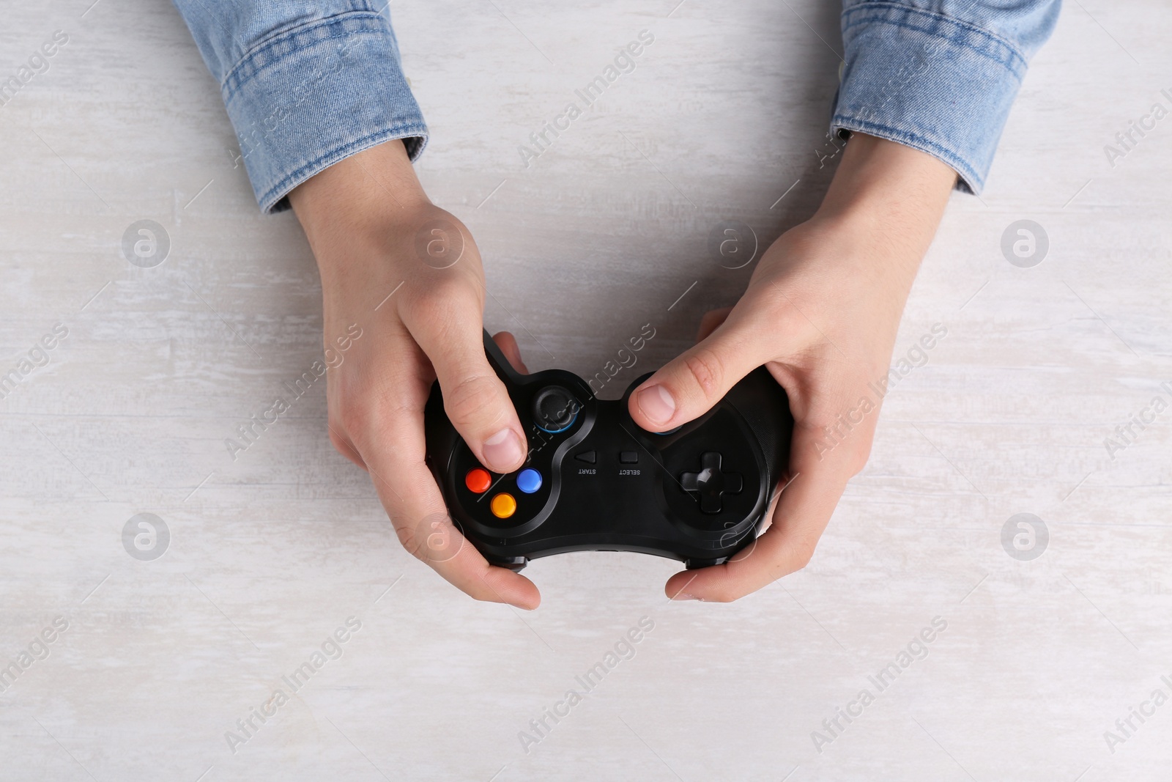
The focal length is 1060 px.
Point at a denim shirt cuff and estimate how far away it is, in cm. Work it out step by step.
Location: (318, 102)
Edges: (240, 149), (398, 53)
Size in pixels = √((398 − 240)² + (149 − 53)²) = 185 px
True size ≈ 8.0 cm
Depth = focal length × true size / size in pixels = 1060 × 8.0 / 185 = 45.8 cm
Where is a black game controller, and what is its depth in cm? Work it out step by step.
Location: (614, 473)
Edges: (439, 476), (783, 469)
Size in pixels = √((783 − 439)² + (476 − 469)²) = 344 px
True size ≈ 14.4 cm
Depth = focal length × true size / size in pixels = 1060 × 14.4 / 344 = 44.4 cm
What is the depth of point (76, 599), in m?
0.494
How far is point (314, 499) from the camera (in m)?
0.499
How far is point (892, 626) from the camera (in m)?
0.498
